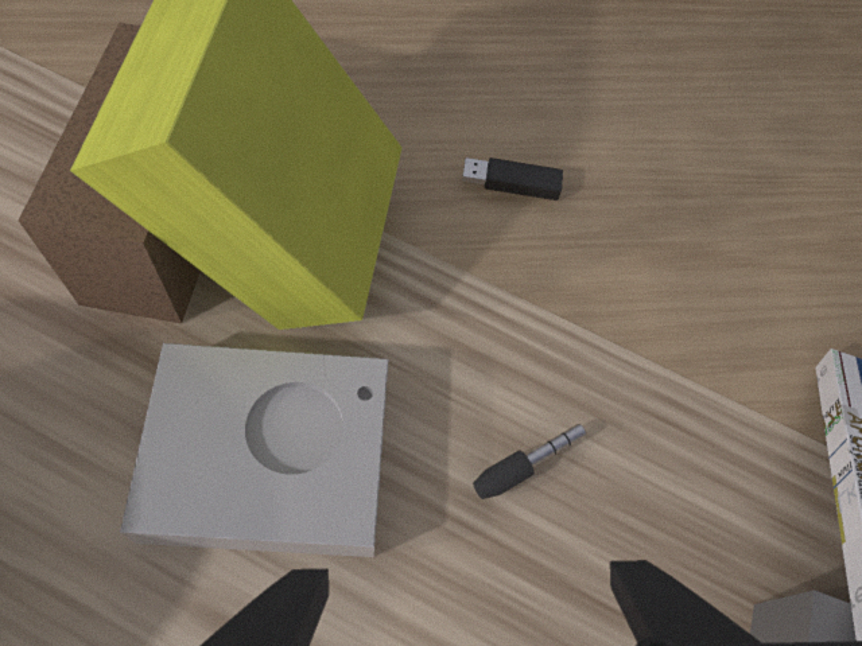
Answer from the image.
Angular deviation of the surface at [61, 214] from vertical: 90°
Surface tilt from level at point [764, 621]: 90°
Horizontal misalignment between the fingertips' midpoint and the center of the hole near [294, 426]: 9.1 centimeters
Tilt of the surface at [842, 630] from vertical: 90°
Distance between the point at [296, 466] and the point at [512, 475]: 8.7 centimeters
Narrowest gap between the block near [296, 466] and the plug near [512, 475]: 3.8 centimeters
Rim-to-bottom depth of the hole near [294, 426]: 0.5 centimeters
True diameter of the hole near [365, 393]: 0.6 centimeters
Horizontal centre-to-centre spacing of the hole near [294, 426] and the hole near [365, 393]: 3.1 centimeters
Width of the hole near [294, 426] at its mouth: 3.8 centimeters
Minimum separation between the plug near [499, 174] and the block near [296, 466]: 11.5 centimeters
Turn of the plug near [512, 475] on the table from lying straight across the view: 31°
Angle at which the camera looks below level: 63°
